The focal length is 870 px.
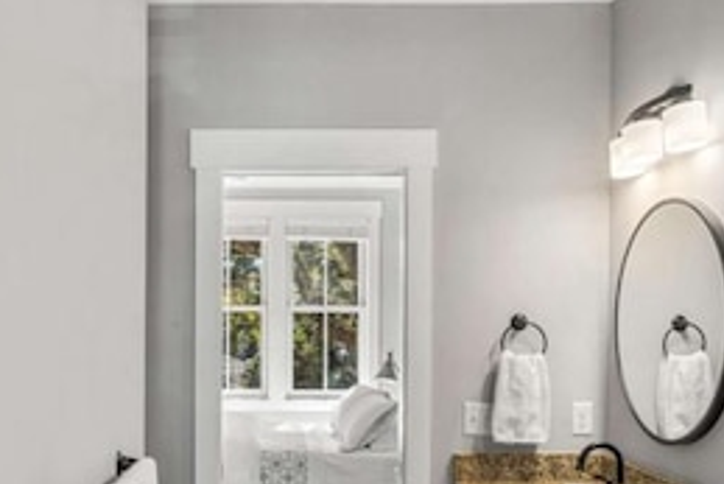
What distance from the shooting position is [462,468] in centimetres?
320

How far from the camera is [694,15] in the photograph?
111 inches

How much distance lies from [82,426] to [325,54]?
2.08 meters

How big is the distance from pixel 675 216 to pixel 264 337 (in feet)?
13.4

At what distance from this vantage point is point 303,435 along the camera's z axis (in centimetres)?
512

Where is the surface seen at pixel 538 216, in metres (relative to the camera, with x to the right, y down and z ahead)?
(0.63, -0.08, 3.36)

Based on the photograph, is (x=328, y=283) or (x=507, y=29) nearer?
(x=507, y=29)

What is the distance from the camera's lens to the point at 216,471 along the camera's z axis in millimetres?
3130

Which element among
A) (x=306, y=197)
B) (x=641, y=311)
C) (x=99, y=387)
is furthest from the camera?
(x=306, y=197)

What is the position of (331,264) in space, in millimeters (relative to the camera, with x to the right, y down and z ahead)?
(-260, 185, 6690)

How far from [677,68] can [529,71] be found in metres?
0.62

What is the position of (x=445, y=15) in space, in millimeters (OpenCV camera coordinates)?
(287, -824, 3393)

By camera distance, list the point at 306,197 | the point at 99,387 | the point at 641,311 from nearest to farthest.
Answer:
the point at 99,387
the point at 641,311
the point at 306,197

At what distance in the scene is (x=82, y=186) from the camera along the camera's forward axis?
160 centimetres

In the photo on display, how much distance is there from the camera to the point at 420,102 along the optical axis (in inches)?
132

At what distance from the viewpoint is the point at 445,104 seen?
11.0 ft

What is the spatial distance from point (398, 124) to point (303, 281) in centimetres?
344

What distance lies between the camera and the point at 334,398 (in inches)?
256

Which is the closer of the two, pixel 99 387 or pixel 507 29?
pixel 99 387

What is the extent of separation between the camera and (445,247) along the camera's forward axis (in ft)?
10.8

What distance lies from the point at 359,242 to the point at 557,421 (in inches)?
140

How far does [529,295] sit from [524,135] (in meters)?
0.59

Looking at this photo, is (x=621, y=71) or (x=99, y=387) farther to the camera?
(x=621, y=71)
